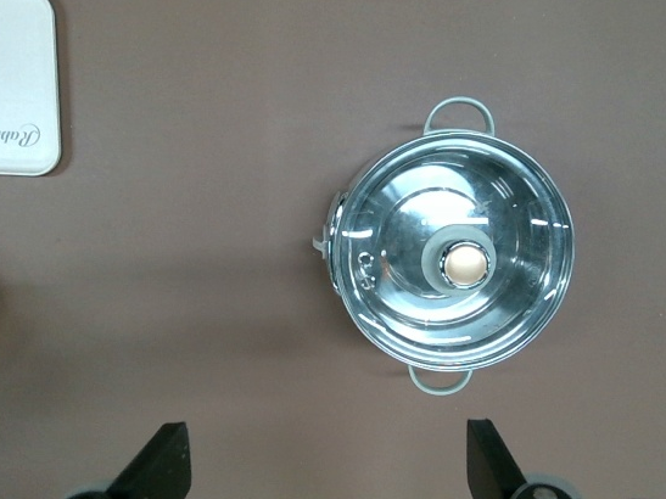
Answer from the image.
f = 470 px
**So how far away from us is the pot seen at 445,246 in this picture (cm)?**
42.4

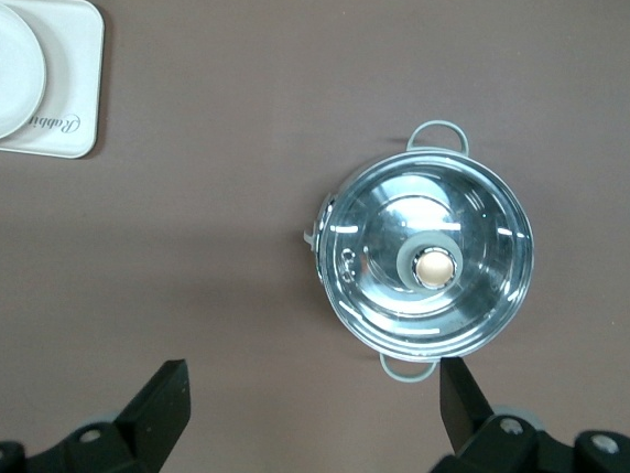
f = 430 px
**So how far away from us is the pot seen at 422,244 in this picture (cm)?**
44.2

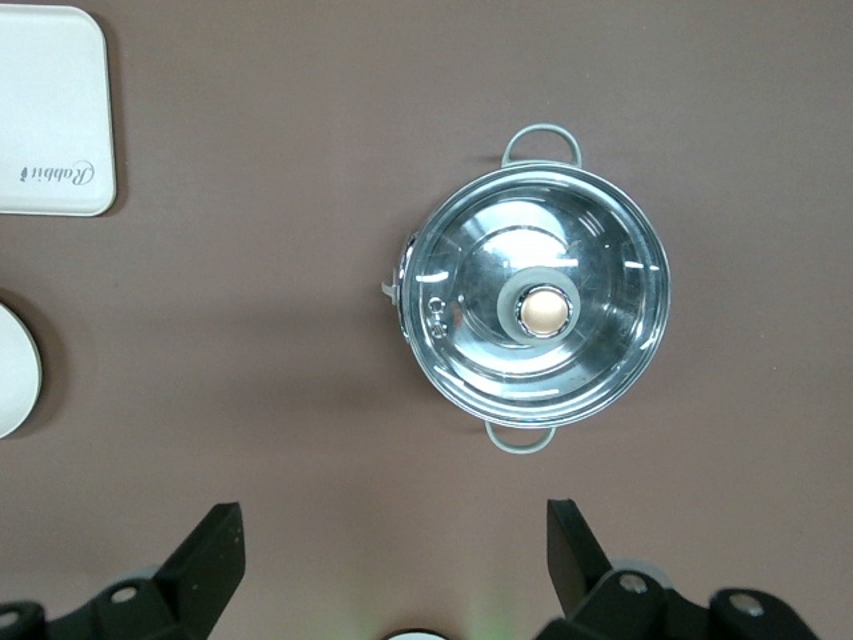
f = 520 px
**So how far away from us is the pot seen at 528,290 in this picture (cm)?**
41.9

